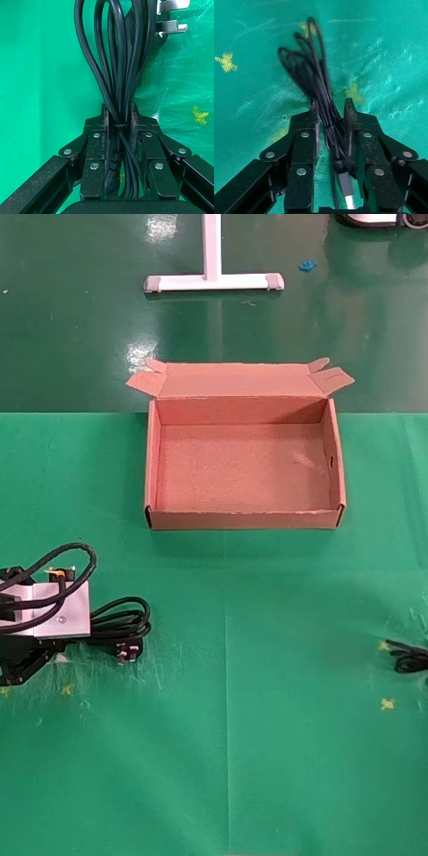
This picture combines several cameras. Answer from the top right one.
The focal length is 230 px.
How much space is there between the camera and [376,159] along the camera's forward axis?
94 millimetres

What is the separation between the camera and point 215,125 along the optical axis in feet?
0.535

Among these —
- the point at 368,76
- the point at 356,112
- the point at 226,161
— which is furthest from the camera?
the point at 368,76

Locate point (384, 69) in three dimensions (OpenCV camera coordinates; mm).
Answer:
(51, -30, 187)

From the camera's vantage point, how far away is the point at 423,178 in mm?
86

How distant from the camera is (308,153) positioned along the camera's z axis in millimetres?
98

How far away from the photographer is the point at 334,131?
15.8cm

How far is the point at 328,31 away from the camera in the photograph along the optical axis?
0.599ft

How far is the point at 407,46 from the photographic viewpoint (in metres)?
0.192

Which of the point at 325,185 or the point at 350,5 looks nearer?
the point at 325,185

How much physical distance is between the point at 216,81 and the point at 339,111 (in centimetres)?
9.2

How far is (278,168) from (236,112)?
85 mm

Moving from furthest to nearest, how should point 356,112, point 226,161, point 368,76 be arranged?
1. point 368,76
2. point 226,161
3. point 356,112

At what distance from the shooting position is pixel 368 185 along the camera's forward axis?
0.085 metres

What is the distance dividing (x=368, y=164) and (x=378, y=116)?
9.6cm

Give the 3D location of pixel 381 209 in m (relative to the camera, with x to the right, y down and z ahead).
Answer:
(0.018, 0.031, 0.072)

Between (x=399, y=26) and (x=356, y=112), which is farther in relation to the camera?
(x=399, y=26)

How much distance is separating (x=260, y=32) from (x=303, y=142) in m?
0.106

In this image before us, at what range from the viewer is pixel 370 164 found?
91 millimetres

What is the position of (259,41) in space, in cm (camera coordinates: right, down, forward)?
(-4.6, -5.0, 17.3)

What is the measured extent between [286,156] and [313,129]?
23 millimetres

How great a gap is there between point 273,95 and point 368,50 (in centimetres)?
8.3
